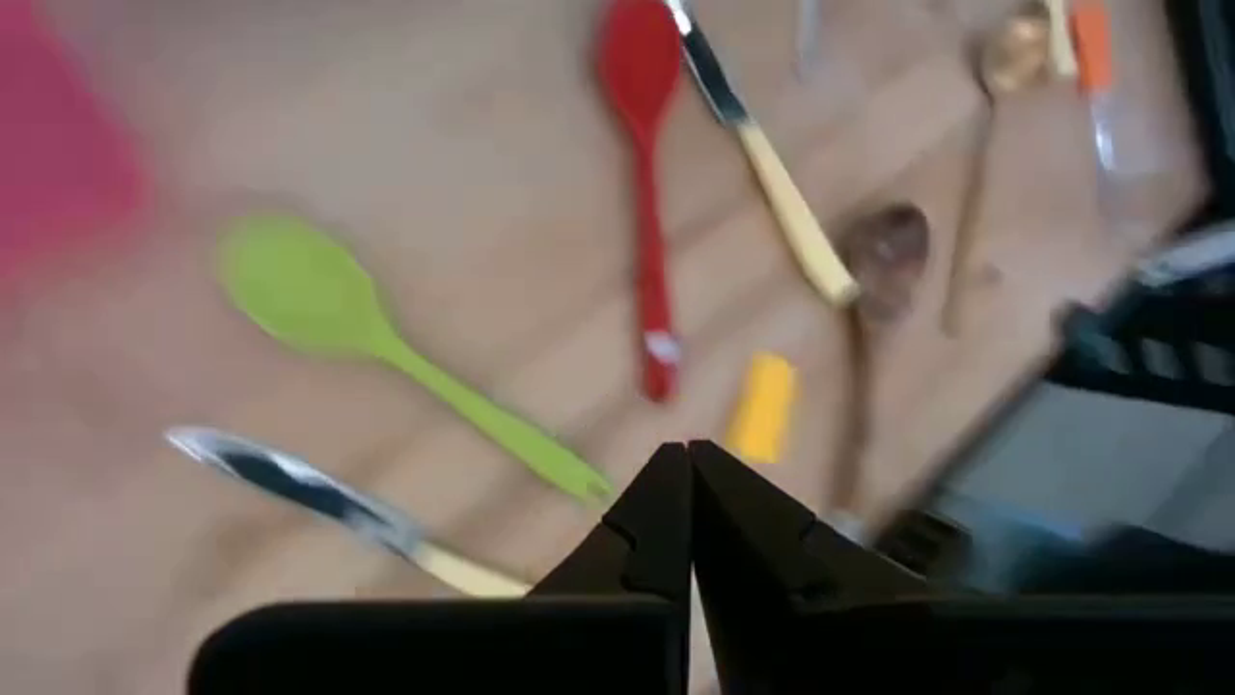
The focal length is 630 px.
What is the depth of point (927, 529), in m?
0.39
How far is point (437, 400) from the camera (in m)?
0.28
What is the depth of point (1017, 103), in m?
0.40
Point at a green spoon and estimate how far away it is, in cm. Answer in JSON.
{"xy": [298, 282], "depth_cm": 24.4}
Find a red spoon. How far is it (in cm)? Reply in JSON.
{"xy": [641, 64], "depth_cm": 29.3}
